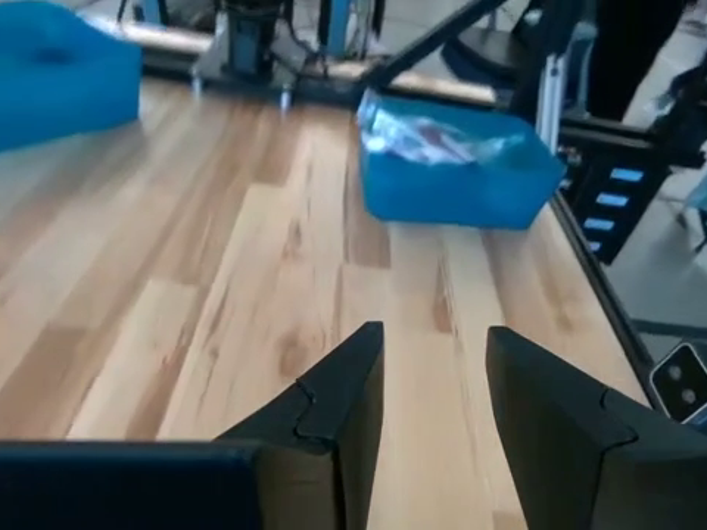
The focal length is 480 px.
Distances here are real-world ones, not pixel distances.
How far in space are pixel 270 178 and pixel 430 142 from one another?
16.7 centimetres

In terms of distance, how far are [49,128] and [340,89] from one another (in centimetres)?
31.9

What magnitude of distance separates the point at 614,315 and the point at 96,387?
15.06 inches

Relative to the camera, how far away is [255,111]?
579 mm

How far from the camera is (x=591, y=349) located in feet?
1.157

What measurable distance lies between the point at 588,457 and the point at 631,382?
33.0cm

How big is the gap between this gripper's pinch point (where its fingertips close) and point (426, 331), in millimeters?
241

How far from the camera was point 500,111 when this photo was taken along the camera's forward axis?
0.631 meters

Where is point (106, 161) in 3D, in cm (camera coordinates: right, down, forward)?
(-22.5, -9.5, 45.4)

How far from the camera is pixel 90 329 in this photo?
1.012ft

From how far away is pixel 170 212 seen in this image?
1.344ft

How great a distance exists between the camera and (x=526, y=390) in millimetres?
78

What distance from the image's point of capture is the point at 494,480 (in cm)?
26.3

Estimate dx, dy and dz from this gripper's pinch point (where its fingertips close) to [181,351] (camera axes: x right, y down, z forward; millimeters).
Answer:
(-125, 34, 196)

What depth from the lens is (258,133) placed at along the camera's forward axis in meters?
0.538

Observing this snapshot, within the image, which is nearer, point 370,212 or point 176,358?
point 176,358

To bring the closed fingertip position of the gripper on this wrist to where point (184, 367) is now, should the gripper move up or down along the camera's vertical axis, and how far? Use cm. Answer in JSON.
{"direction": "down", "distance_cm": 4.2}

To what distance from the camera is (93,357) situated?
0.294 meters

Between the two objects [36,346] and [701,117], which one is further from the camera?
[701,117]

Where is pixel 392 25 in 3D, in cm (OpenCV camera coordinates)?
(27.7, -166.3, 330.2)

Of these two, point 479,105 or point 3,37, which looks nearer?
point 3,37

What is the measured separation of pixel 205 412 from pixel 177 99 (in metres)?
0.423

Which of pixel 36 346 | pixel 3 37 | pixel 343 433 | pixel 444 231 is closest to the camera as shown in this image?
pixel 343 433

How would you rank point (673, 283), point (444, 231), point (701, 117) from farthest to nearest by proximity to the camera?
point (673, 283) → point (701, 117) → point (444, 231)

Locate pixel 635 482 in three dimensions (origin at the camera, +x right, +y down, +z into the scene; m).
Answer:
(0.031, 0.024, 0.050)

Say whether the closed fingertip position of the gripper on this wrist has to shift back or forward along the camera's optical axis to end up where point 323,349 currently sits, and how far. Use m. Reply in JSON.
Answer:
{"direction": "forward", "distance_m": 0.211}

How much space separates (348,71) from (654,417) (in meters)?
0.671
